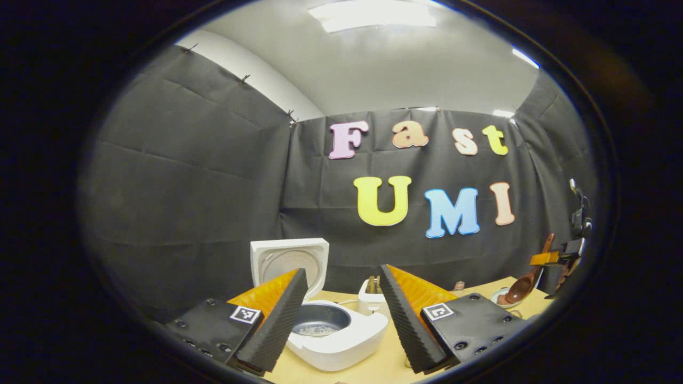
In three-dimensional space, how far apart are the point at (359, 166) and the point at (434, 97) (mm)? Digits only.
2403

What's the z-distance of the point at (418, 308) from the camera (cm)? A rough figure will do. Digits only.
7

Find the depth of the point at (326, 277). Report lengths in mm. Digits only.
935

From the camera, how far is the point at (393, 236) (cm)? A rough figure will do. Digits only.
90

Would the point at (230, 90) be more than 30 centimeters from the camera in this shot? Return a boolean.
True

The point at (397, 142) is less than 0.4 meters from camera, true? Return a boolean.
False

